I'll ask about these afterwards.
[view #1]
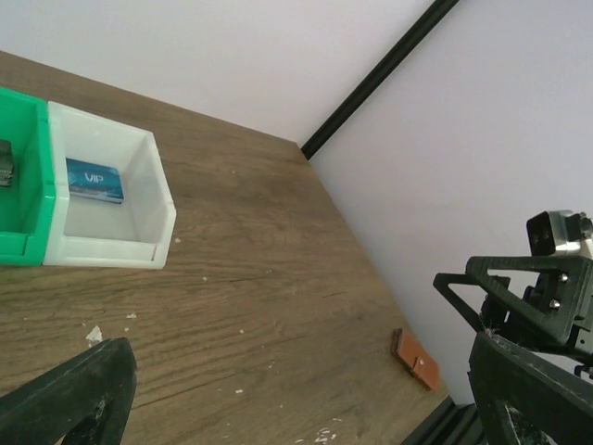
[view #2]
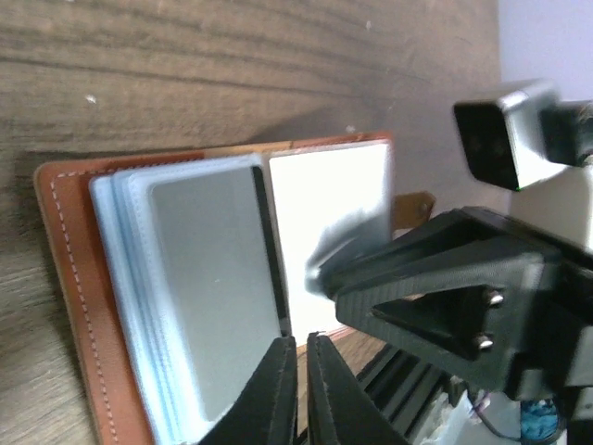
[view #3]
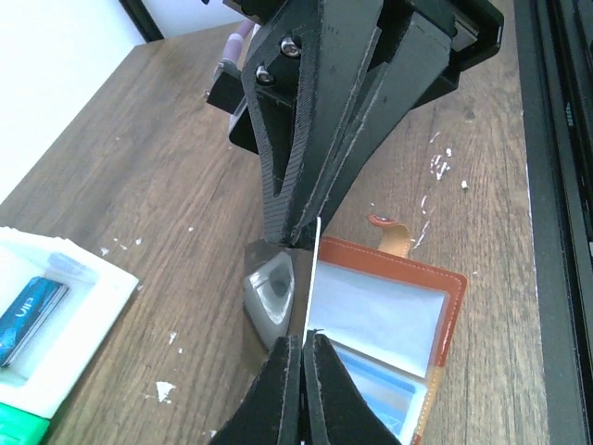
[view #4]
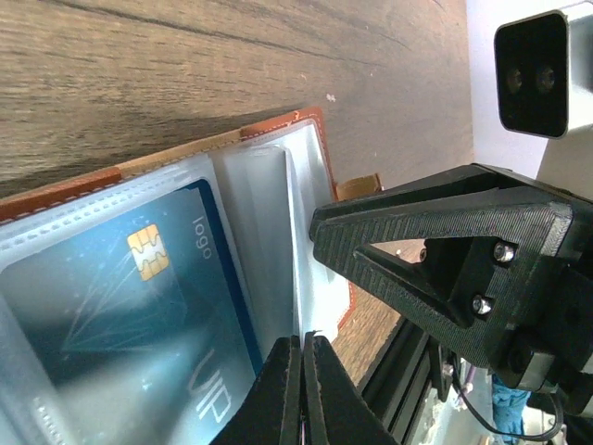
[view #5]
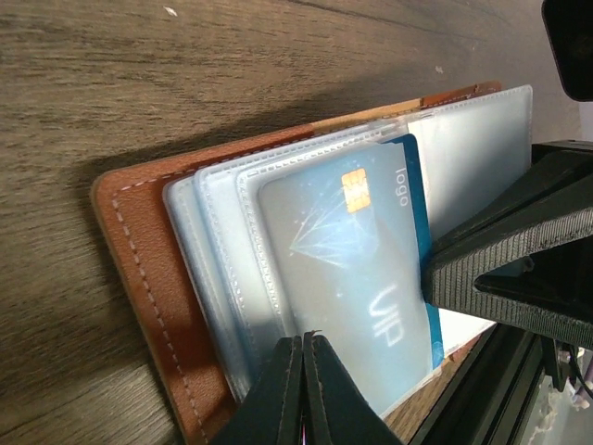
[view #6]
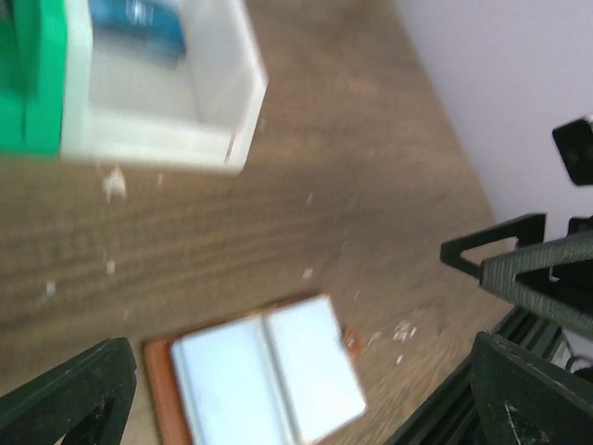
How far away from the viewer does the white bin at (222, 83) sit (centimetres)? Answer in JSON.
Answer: {"value_cm": 28.3}
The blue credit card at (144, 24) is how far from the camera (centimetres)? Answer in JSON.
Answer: {"value_cm": 28.9}
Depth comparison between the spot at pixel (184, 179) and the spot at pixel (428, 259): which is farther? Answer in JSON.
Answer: {"value": "spot at pixel (428, 259)"}
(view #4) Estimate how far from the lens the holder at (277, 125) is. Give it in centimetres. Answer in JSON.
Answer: {"value_cm": 13.5}
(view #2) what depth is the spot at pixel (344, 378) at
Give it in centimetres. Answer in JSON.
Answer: {"value_cm": 6.7}
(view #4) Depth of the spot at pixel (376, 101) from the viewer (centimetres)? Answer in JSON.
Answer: {"value_cm": 23.2}
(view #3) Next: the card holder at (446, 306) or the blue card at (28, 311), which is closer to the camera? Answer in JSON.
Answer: {"value": "card holder"}
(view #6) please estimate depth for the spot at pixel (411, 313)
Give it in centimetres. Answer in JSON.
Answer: {"value_cm": 39.5}
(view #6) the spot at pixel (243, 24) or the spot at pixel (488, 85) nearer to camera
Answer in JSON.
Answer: {"value": "spot at pixel (243, 24)"}
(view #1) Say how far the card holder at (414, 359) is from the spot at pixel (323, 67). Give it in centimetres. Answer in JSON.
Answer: {"value_cm": 65.3}
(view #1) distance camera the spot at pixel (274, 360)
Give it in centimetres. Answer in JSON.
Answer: {"value_cm": 47.9}
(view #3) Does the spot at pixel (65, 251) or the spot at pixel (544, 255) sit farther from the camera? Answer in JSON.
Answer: {"value": "spot at pixel (65, 251)"}
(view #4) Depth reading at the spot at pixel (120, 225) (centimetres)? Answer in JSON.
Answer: {"value_cm": 7.6}
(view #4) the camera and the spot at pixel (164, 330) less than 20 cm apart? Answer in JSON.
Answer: {"value": true}
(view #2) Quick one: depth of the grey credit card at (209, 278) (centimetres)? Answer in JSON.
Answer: {"value_cm": 13.0}
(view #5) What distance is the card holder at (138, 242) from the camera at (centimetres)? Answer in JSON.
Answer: {"value_cm": 7.4}
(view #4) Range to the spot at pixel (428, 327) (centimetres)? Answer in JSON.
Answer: {"value_cm": 13.3}
